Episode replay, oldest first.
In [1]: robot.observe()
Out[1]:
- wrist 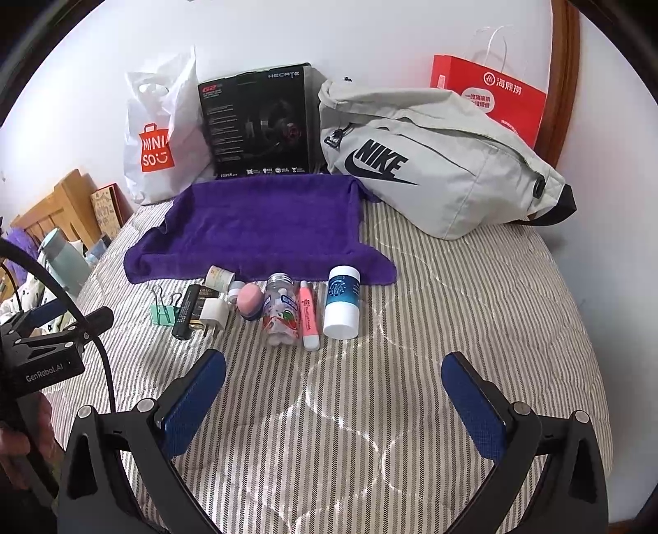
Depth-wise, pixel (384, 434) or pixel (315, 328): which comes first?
pixel (384, 434)
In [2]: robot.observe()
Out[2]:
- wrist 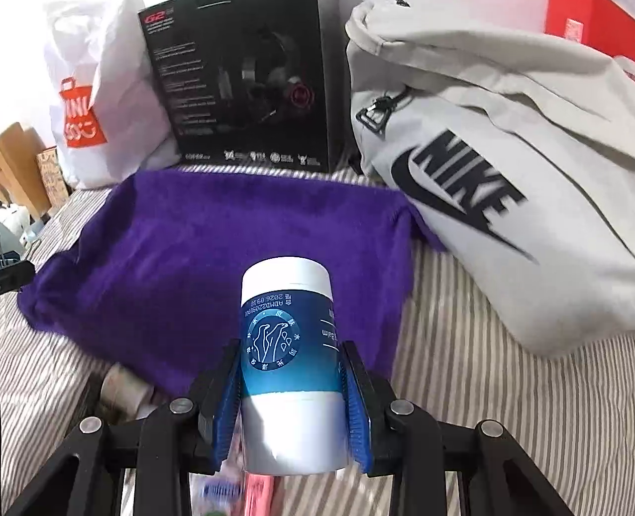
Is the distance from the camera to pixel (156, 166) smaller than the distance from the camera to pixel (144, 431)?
No
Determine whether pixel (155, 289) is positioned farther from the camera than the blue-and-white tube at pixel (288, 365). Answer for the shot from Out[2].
Yes
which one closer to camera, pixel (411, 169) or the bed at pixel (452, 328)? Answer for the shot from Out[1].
bed at pixel (452, 328)
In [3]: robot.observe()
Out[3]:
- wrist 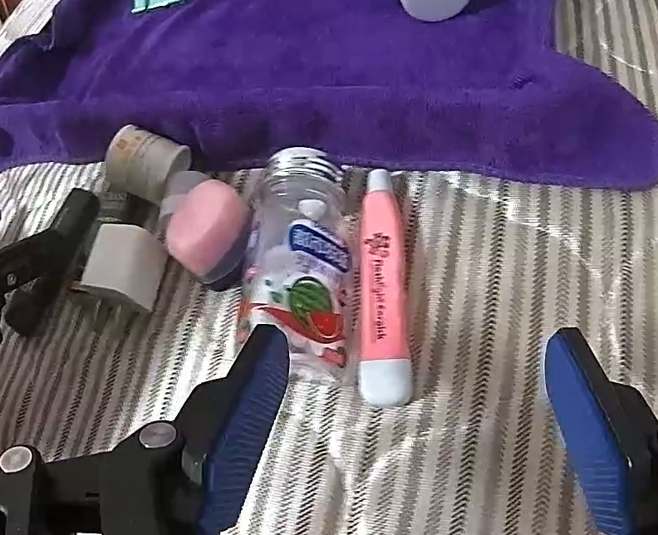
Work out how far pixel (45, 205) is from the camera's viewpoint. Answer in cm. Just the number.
25.9
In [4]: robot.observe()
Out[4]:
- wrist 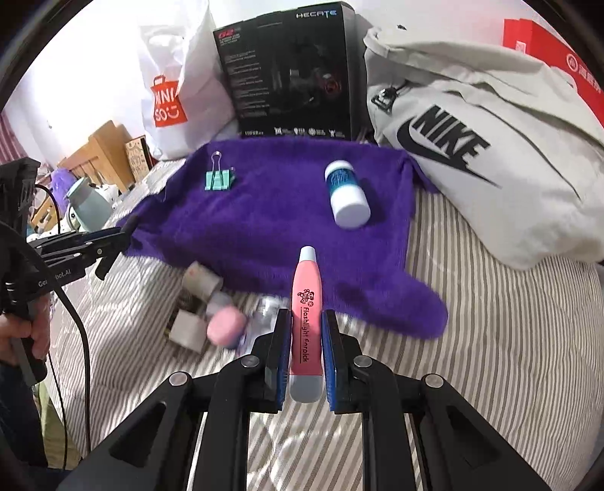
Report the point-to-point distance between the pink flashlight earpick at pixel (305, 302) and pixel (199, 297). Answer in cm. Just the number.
12.2
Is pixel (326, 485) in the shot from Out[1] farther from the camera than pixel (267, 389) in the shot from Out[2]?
Yes
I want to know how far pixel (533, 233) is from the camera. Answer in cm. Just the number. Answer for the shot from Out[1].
38.5
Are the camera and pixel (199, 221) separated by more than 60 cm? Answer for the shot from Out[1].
No
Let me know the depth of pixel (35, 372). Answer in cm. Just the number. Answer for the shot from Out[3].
21.0
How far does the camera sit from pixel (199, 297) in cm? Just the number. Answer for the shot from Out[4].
19.4
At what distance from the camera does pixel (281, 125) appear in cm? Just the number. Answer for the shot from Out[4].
36.7
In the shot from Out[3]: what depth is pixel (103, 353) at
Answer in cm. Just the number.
20.4
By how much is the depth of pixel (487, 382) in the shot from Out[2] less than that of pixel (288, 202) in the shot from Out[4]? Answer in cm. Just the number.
8.6
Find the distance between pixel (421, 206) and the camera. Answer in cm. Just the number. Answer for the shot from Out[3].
19.2
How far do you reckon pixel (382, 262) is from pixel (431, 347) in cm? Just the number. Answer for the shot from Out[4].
8.7
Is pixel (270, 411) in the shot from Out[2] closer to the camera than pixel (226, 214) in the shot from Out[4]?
Yes
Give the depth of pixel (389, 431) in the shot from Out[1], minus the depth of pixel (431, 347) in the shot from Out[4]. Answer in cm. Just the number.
4.3
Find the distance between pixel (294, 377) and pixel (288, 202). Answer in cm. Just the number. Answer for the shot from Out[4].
20.7
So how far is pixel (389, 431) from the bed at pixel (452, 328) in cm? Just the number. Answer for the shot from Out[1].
13.7
